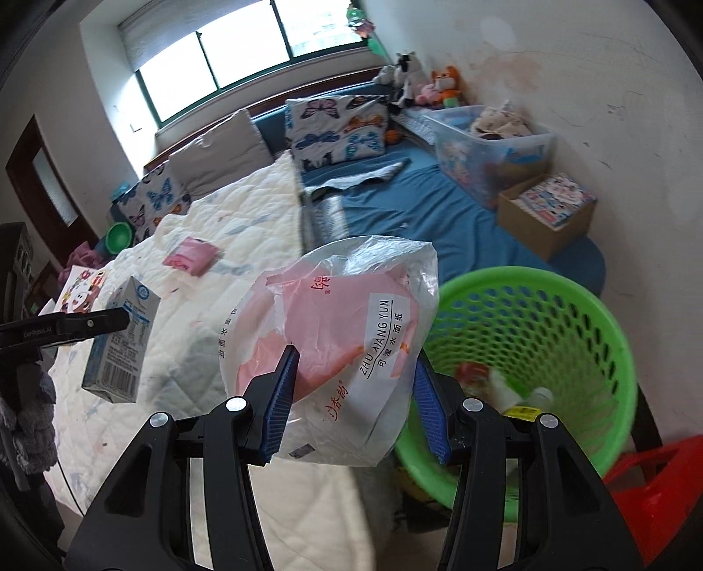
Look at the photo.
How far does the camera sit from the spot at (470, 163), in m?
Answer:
~0.748 meters
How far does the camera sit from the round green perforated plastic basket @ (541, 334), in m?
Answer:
~0.301 meters
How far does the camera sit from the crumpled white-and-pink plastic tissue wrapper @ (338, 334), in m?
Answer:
~0.111 meters
